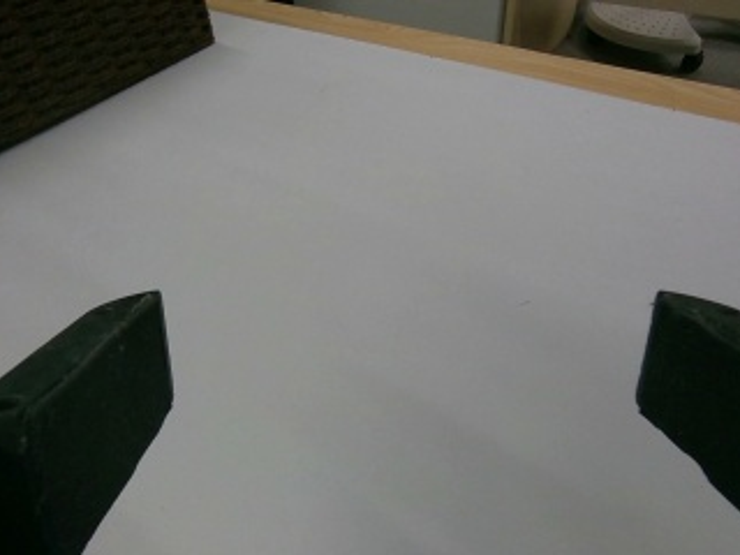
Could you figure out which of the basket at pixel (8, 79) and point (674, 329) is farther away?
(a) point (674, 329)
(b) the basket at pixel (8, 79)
b
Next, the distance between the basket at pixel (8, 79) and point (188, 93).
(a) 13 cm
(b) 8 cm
a
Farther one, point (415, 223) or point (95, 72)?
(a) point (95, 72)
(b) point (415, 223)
a
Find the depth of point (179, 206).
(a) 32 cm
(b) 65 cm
a
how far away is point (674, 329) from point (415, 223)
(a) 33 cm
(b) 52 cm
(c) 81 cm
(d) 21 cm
d
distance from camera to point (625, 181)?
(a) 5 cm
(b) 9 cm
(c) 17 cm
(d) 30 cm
d
